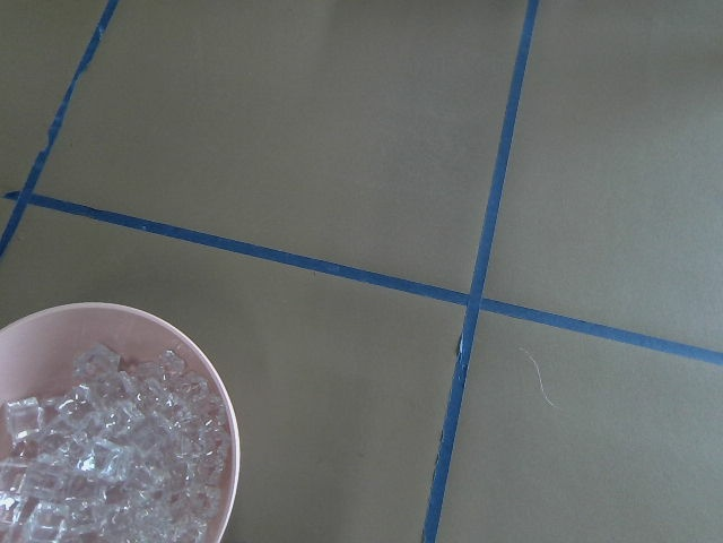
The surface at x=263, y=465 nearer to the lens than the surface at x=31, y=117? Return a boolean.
True

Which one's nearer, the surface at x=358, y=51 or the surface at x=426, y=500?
The surface at x=426, y=500.

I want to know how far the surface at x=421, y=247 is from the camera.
44.5 cm.

